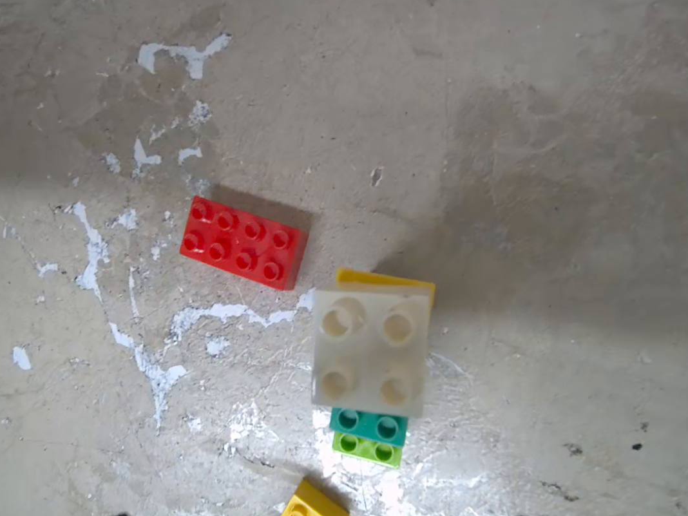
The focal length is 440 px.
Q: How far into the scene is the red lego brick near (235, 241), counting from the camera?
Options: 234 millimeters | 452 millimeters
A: 234 millimeters
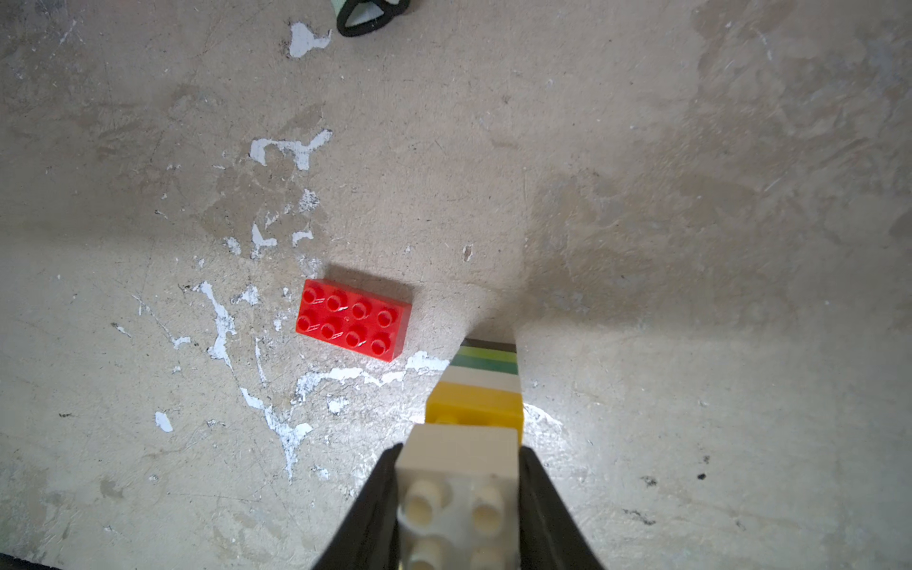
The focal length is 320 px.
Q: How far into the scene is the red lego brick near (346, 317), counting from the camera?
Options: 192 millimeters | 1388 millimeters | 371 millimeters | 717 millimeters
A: 192 millimeters
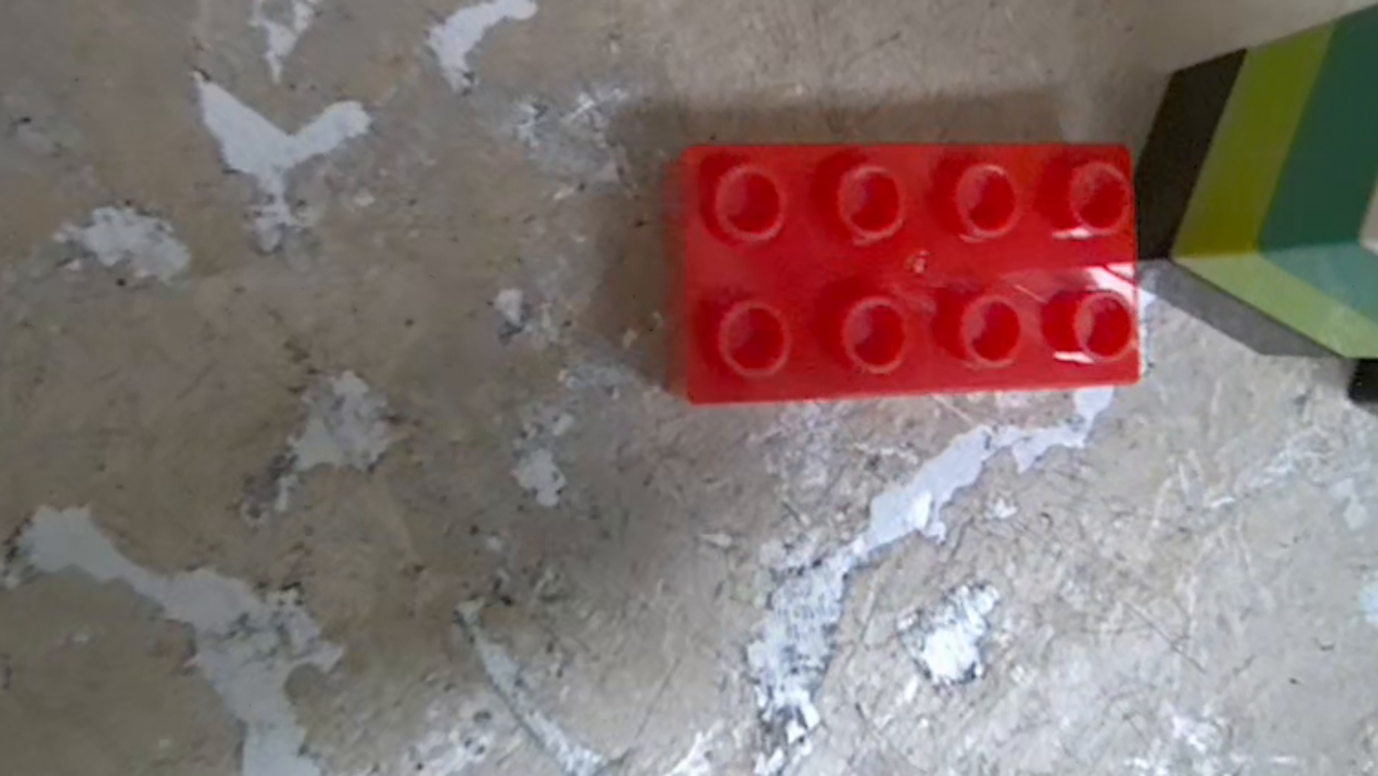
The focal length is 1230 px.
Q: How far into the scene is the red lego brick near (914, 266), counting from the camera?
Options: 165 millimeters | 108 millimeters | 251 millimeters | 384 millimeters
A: 165 millimeters
